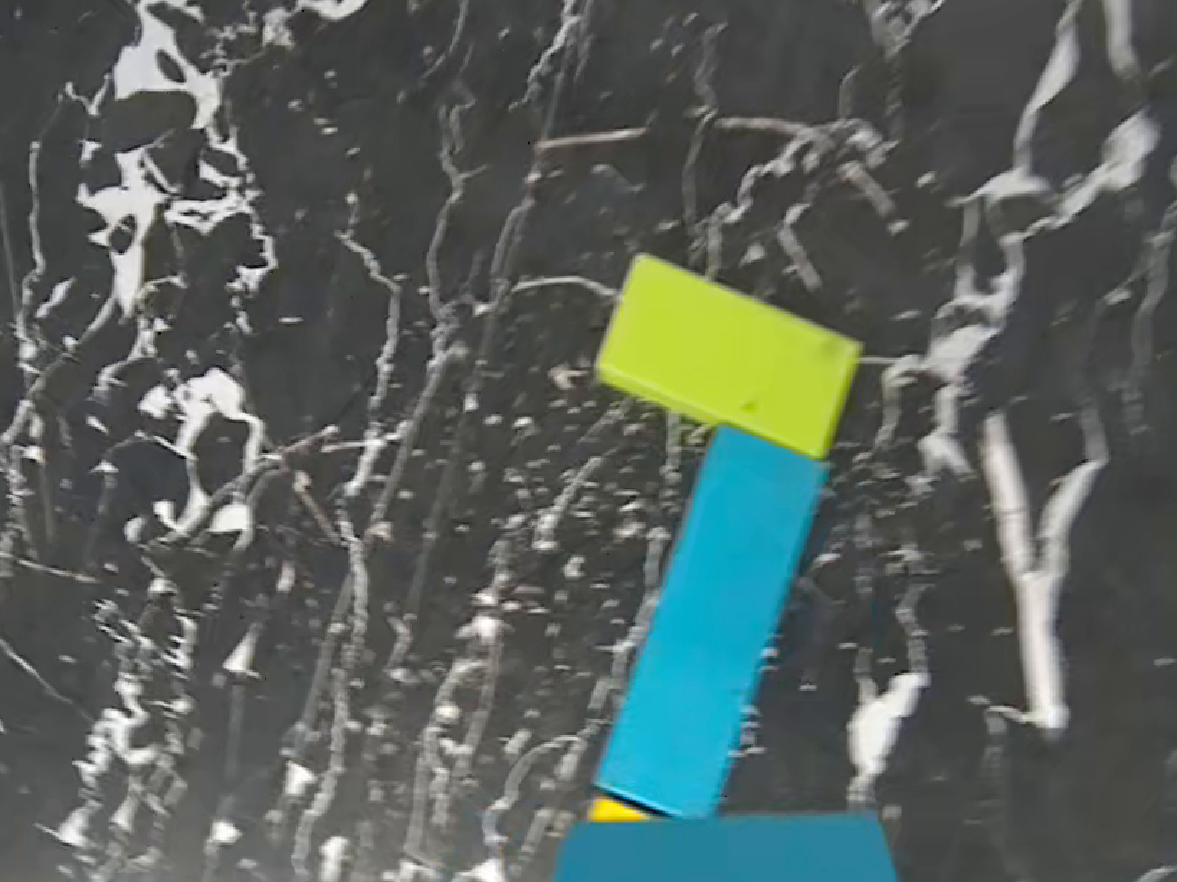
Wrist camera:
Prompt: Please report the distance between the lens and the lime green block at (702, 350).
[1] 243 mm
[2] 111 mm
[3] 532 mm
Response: 1

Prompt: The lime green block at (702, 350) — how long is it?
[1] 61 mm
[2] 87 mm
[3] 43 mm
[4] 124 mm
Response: 1

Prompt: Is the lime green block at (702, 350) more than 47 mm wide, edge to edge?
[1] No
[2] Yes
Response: 1

